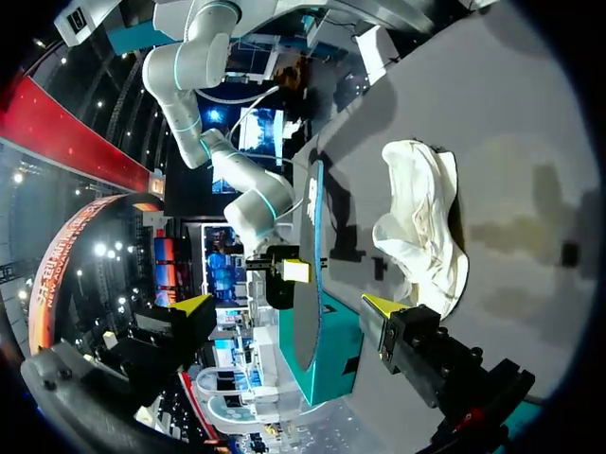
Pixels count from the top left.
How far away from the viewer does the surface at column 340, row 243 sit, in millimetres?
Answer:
598 mm
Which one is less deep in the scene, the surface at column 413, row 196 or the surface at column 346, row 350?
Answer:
the surface at column 413, row 196
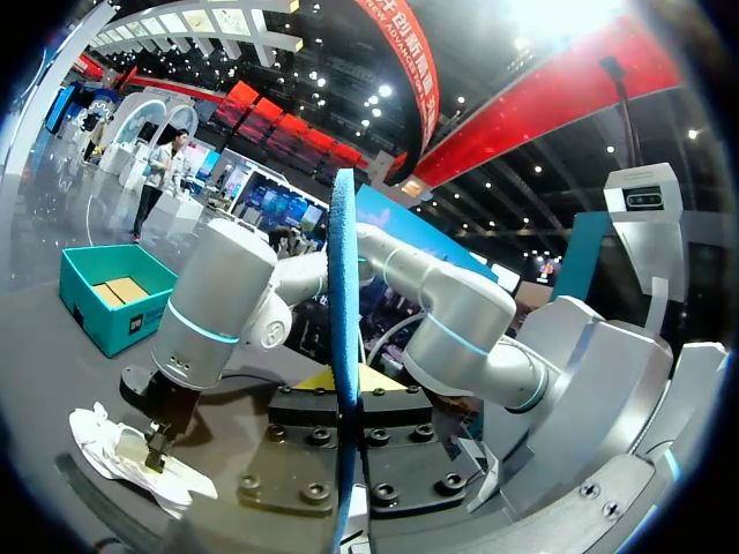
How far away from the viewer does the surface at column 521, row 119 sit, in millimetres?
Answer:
2762 mm
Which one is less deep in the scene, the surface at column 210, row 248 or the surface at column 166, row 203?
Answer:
the surface at column 210, row 248
